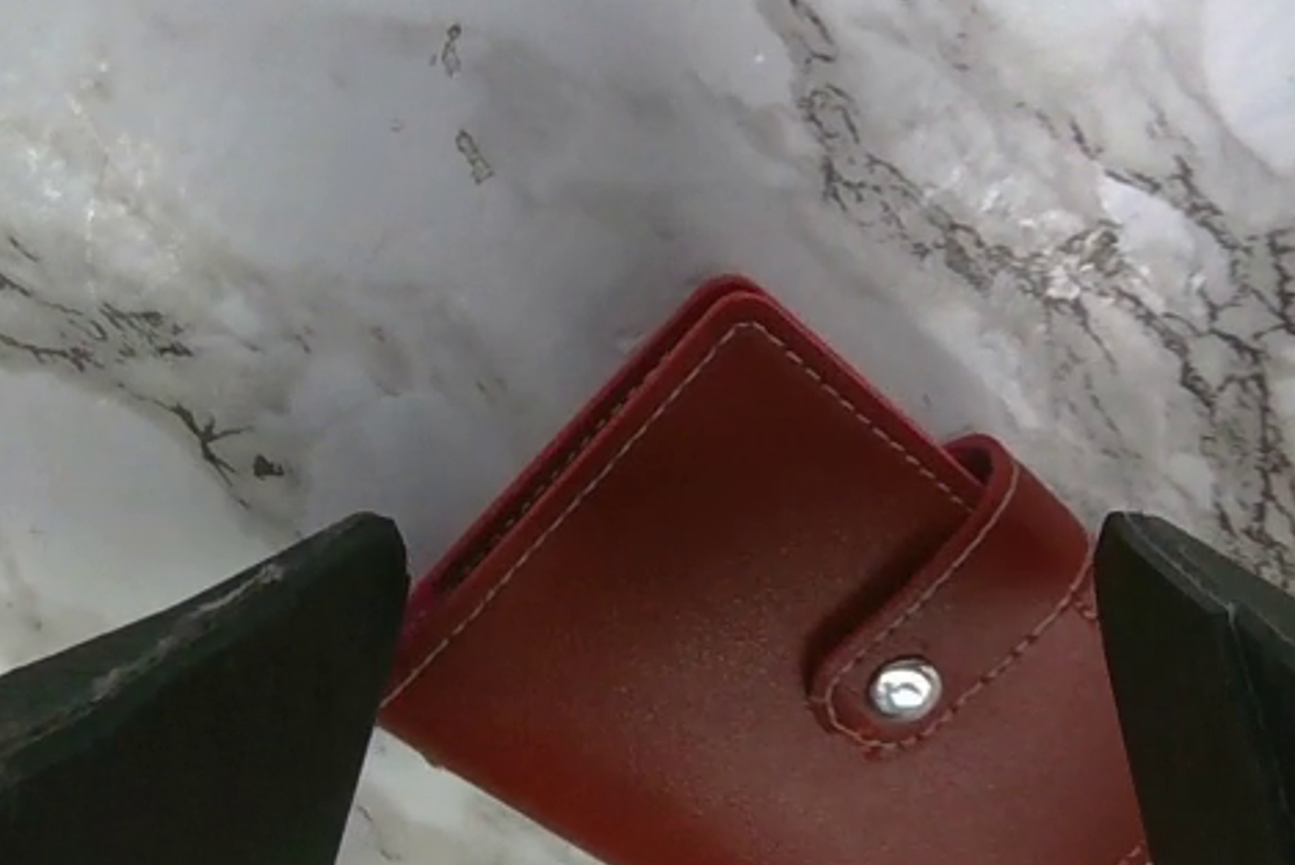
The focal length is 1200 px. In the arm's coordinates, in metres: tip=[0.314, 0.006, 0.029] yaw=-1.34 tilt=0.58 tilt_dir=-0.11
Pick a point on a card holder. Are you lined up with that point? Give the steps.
Card holder: at (746, 664)
Spot straight below the gripper: (754, 541)
Offset right in the picture: about -0.001 m
Offset up in the picture: about -0.016 m
Picture right, in the arm's axes = (cos(yaw), sin(yaw)) = (cos(-1.34), sin(-1.34)) = (0.229, -0.973)
Picture up, in the arm's axes = (-sin(yaw), cos(yaw)) = (0.973, 0.229)
Move = offset right * picture right + offset up * picture up = -0.001 * (0.229, -0.973) + (-0.016) * (0.973, 0.229) = (-0.016, -0.003) m
Target = tip + move = (0.314, 0.006) + (-0.016, -0.003) = (0.298, 0.003) m
Distance to move = sqrt((-0.016)^2 + (-0.003)^2) = 0.016 m
Lined up (within 0.02 m)? 0.016 < 0.02, so yes
